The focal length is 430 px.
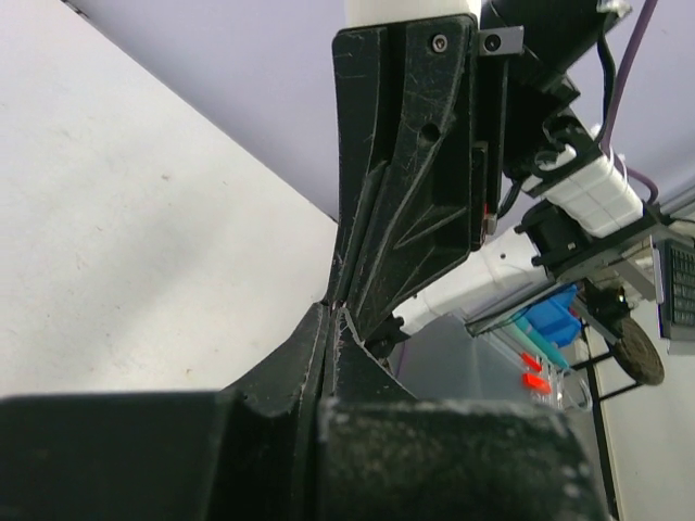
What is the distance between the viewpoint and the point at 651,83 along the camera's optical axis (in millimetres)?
590

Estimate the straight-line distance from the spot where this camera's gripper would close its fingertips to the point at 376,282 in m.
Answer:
0.022

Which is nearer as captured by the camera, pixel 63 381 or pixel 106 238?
pixel 63 381

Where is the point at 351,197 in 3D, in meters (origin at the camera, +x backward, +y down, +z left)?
(-0.172, -0.028, -0.002)

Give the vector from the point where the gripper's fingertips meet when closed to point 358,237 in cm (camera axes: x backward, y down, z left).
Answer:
(-1.6, -2.8, -1.0)

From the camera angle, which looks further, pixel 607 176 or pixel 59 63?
pixel 59 63

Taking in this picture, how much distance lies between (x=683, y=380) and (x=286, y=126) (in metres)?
2.419

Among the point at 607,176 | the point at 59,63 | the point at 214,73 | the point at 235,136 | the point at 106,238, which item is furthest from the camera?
the point at 235,136

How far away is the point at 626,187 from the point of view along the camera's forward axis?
1.270 ft

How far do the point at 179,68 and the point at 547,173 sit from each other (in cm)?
75.9

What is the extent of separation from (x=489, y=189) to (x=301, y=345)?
0.435ft

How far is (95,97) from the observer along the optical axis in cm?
67.6

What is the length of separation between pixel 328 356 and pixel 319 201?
813 millimetres

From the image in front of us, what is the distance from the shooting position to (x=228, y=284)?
2.073 ft

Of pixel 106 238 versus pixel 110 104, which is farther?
pixel 110 104

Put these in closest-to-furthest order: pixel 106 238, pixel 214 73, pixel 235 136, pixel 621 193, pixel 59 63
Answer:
1. pixel 621 193
2. pixel 106 238
3. pixel 59 63
4. pixel 214 73
5. pixel 235 136

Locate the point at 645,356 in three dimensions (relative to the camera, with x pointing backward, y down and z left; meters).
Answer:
(-1.673, 0.361, -1.190)

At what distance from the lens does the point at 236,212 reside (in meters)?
0.718

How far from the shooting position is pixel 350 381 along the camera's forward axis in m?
0.082

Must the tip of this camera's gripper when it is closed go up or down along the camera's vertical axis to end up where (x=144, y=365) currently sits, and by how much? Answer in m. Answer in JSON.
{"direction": "down", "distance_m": 0.102}

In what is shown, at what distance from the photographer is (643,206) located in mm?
425

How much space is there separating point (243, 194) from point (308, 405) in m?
0.716

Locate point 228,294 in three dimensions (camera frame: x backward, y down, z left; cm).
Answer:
(-62.2, 4.3, 17.0)

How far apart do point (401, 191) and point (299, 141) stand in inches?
27.87

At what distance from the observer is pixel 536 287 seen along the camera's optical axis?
0.799m

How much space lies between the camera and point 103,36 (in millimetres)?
759

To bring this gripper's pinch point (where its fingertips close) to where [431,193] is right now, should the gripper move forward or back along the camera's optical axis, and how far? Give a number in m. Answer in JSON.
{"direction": "forward", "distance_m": 0.041}
